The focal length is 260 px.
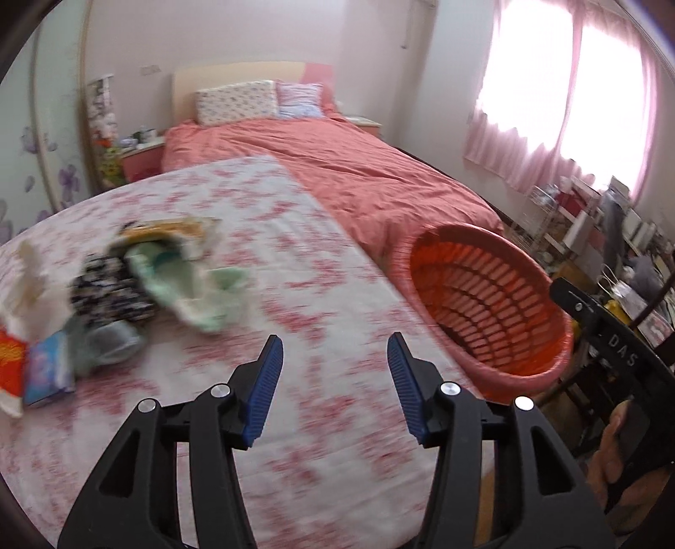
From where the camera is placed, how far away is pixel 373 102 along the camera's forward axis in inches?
98.36

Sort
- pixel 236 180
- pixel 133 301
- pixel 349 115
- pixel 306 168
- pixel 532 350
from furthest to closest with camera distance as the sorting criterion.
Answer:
pixel 349 115 > pixel 306 168 > pixel 236 180 > pixel 532 350 > pixel 133 301

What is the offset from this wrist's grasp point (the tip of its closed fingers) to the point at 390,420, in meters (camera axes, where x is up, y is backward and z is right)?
(-0.064, -0.025, 0.037)

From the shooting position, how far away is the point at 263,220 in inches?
12.05

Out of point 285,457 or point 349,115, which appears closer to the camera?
point 285,457

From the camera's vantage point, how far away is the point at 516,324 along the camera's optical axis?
14.37 inches

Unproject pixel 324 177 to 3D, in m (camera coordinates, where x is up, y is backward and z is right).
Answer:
(0.412, -1.042, -0.051)

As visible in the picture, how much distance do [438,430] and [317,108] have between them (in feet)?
8.23

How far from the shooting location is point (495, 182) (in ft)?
6.86

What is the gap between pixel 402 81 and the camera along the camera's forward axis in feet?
7.95

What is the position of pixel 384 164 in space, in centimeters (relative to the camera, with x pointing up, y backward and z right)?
(59.1, -127.9, 25.5)

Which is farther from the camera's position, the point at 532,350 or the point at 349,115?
the point at 349,115

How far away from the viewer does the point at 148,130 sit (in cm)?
152.9

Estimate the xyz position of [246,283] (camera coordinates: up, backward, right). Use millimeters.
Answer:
(-7, -225, -81)

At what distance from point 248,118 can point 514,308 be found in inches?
84.96

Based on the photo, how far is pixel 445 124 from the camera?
2.35m

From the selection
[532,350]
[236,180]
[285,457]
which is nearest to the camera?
[285,457]

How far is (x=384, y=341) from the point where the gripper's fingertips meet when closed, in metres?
0.09

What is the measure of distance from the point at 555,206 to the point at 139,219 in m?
2.16

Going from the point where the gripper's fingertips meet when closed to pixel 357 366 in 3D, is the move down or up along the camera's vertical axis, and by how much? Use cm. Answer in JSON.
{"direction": "down", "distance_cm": 3.3}

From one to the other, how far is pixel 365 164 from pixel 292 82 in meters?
1.46

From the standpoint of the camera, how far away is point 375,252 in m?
0.79

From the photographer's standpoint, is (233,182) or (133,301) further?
(233,182)

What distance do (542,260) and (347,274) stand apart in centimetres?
208.4

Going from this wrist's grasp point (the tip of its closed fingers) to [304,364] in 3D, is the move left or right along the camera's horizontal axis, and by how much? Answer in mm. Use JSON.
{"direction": "left", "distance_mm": 23}

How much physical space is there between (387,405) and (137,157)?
7.354 ft

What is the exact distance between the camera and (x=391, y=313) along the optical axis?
8.89 inches
